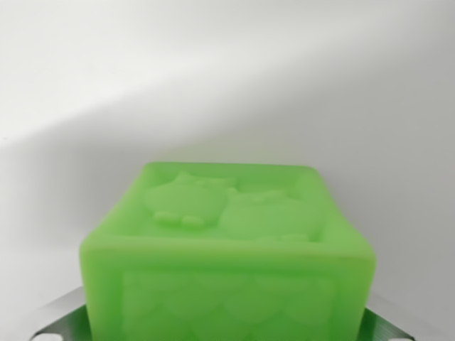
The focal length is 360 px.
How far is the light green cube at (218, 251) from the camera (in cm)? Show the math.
Actual span ≈ 5.7 cm
Edges: (80, 251), (372, 251)
Span in the image = 372 − 80 = 292 px
Depth = focal length × actual span / span in the image = 360 × 5.7 / 292 = 7.0 cm
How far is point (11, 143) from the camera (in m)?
0.110
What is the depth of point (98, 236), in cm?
7.2
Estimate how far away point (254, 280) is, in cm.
7.3
